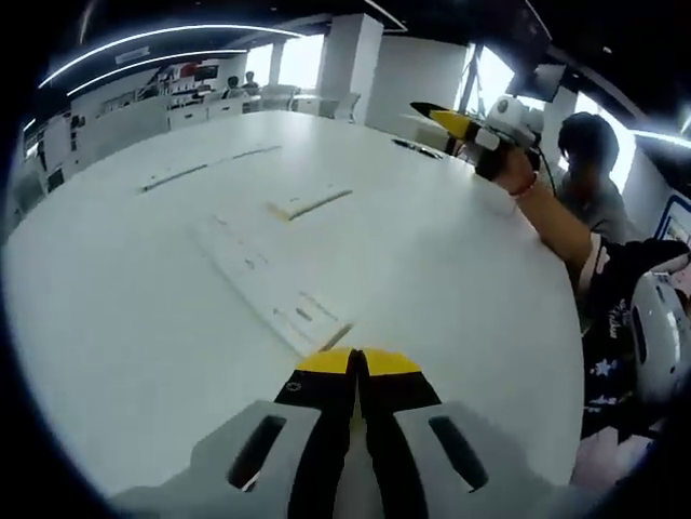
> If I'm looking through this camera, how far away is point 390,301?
6.4 inches.
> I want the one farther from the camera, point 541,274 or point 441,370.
Point 541,274.
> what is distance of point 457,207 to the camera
12.9 inches.
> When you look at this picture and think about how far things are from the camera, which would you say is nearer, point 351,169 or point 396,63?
Point 351,169.
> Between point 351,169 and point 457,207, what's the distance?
7.3 inches.
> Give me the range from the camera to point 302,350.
4.8 inches.
